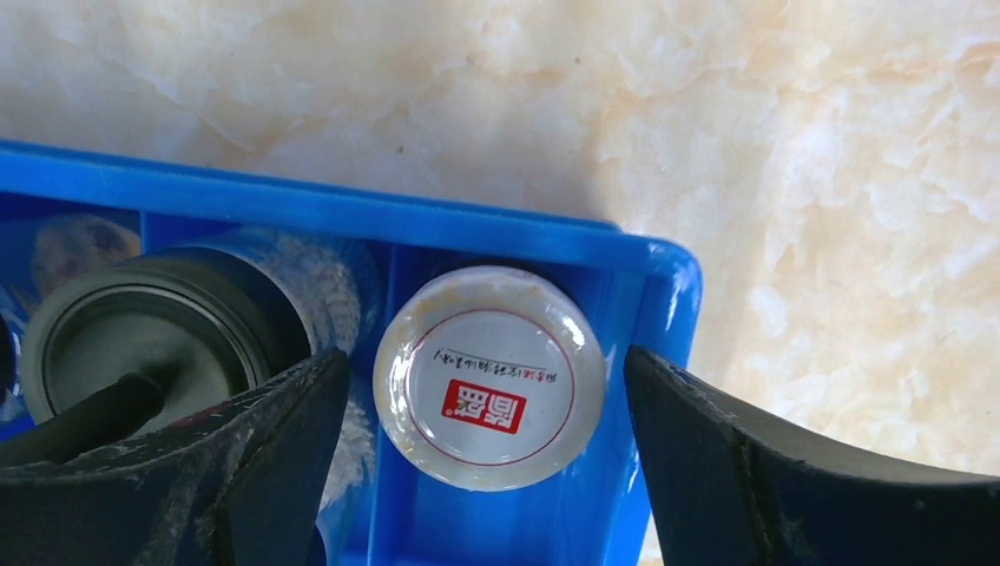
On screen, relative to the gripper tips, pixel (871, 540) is lower.
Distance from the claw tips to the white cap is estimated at 2 centimetres.
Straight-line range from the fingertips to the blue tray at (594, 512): 7 centimetres.
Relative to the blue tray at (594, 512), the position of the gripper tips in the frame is higher.
